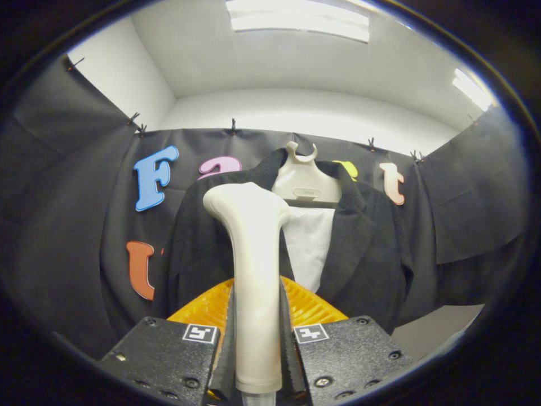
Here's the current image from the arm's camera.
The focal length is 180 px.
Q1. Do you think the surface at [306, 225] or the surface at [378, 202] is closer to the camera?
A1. the surface at [306, 225]

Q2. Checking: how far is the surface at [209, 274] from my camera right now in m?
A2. 0.189 metres

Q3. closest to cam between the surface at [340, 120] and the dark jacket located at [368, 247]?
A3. the dark jacket located at [368, 247]

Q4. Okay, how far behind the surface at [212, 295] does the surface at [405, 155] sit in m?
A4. 0.788 metres

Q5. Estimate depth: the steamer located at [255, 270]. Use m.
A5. 0.107 metres

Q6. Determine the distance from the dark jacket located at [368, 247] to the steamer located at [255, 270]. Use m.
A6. 0.184 metres

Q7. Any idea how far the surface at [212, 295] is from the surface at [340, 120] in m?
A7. 1.403 metres

